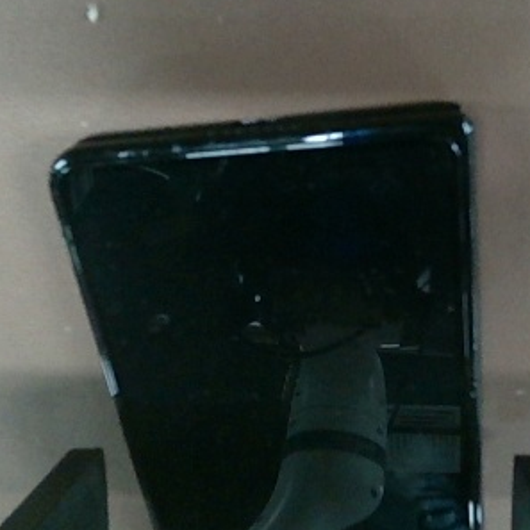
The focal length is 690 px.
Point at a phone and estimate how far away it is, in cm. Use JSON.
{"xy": [275, 268], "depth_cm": 12.0}
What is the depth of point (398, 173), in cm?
11.3
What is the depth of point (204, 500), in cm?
14.3
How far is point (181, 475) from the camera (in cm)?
14.0
